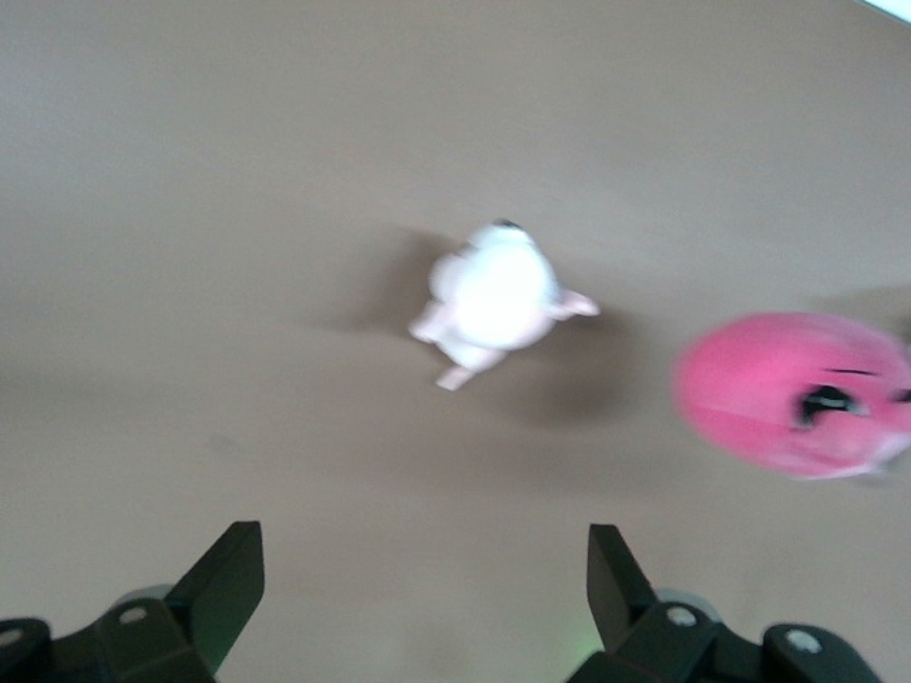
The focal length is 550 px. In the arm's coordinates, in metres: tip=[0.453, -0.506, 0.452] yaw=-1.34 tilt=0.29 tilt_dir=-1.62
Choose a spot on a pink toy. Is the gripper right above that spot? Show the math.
Pink toy: at (799, 392)
Going straight down, the gripper lands at: (336, 340)
Error right in the picture ≈ 0.320 m
Error up in the picture ≈ -0.018 m
Picture right, in the arm's axes = (cos(yaw), sin(yaw)) = (cos(-1.34), sin(-1.34)) = (0.229, -0.973)
Picture up, in the arm's axes = (-sin(yaw), cos(yaw)) = (0.973, 0.229)
Move = error right × picture right + error up × picture up = 0.320 × (0.229, -0.973) + (-0.018) × (0.973, 0.229) = (0.056, -0.315) m
New position = tip + move = (0.453, -0.506) + (0.056, -0.315) = (0.509, -0.821) m
Distance to move = √(0.056² + (-0.315)²) = 0.320 m
Lined up (within 0.02 m)? 0.320 ≥ 0.02, so no
